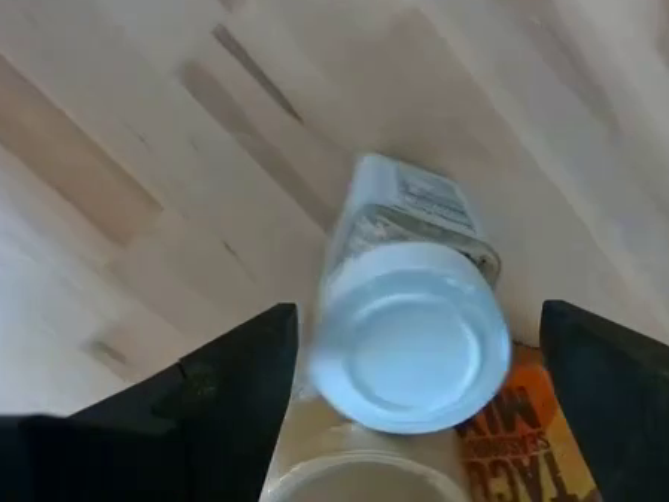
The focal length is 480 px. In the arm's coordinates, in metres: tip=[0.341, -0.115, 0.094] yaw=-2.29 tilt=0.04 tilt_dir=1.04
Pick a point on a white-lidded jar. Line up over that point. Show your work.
White-lidded jar: pixel (406, 337)
Where the gripper would land: (423, 322)
Offset right in the image ≈ -0.003 m
Offset up in the image ≈ 0.001 m
Image right, in the arm's axes = (cos(yaw), sin(yaw)) = (cos(-2.29), sin(-2.29)) = (-0.659, -0.752)
Image up, in the arm's axes = (-sin(yaw), cos(yaw)) = (0.752, -0.659)
Move = offset right × image right + offset up × image up = -0.003 × (-0.659, -0.752) + 0.001 × (0.752, -0.659) = (0.003, 0.002) m
Goal = tip + move = (0.341, -0.115) + (0.003, 0.002) = (0.344, -0.113) m
Length of the move = √(0.003² + 0.002²) = 0.004 m
Already lined up (within 0.02 m)? 0.004 < 0.02, so yes
